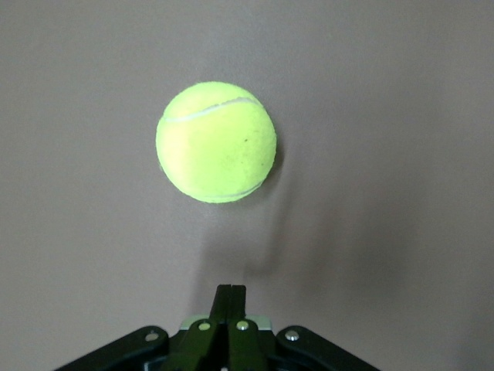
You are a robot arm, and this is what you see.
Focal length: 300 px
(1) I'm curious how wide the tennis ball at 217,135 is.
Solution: 0.065 metres.
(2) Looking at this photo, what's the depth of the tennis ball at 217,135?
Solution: 0.146 metres.
